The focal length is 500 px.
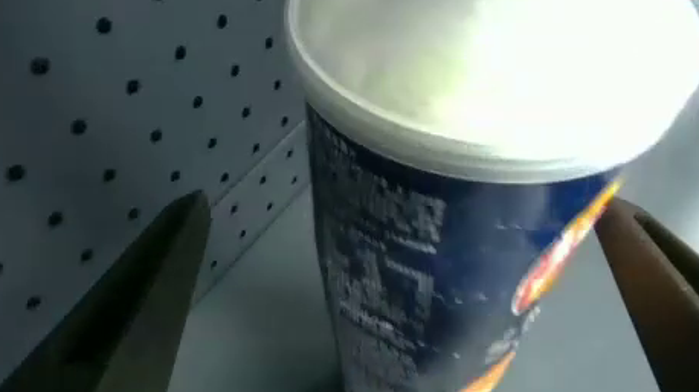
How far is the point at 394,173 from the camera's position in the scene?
0.09m

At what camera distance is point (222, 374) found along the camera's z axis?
0.26 m

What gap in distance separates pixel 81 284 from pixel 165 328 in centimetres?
14.0

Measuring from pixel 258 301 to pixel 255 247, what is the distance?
3.8 centimetres

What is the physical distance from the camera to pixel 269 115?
280 millimetres

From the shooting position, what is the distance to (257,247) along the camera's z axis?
308mm

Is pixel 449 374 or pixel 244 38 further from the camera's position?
pixel 244 38

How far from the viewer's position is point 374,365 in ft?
0.50

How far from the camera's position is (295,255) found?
303 millimetres

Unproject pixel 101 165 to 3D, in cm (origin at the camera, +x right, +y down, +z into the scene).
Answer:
(-9.8, -1.2, 20.3)

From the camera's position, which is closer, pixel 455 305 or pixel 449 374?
pixel 455 305

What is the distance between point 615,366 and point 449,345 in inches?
6.45

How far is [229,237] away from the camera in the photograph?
0.947 feet

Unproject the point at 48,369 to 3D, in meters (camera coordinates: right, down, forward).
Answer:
(-0.046, 0.027, 0.076)

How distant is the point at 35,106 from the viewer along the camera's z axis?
6.82 inches

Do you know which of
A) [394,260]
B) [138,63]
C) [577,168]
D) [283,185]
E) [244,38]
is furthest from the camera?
[283,185]

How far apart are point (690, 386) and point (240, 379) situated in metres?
0.21

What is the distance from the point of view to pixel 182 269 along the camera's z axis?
10.9 cm

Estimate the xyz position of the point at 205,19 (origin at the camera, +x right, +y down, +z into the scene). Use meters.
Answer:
(-0.061, -0.075, 0.220)

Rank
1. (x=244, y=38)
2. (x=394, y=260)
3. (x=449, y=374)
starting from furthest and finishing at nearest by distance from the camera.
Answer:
(x=244, y=38) → (x=449, y=374) → (x=394, y=260)

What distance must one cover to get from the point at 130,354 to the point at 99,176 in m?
0.14
